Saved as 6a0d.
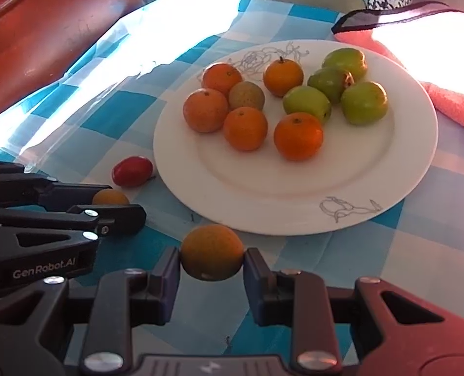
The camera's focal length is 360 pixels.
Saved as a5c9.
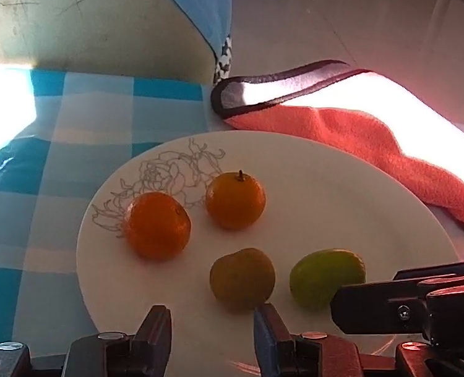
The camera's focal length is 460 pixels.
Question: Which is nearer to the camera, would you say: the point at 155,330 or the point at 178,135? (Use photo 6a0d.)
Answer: the point at 155,330

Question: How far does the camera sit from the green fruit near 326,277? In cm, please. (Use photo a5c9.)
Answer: around 20.3 cm

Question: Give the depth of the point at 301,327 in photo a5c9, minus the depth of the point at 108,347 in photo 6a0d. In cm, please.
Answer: 14.4 cm

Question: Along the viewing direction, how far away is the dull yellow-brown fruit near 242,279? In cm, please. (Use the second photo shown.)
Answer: around 19.9 cm

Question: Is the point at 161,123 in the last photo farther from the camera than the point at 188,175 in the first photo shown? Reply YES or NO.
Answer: YES

